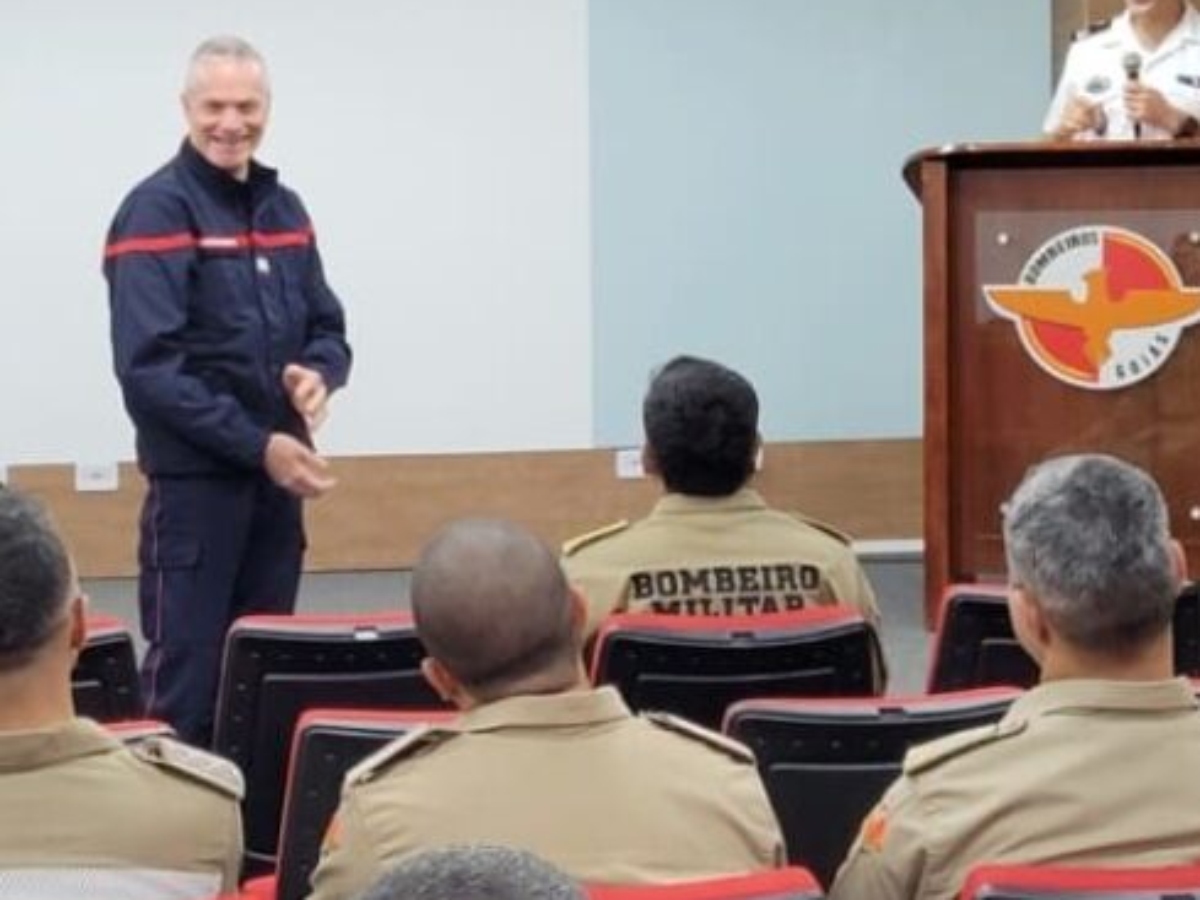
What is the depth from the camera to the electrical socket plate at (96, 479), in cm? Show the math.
Opposite edges: (73, 477), (119, 477)
Actual size across the view ≈ 14.3 cm
Apparent size = 119 - 73 = 46 px
Focal length ≈ 2930 px
Distance from the camera = focal length * actual size / apparent size = 2930 * 14.3 / 46 = 910.8 cm
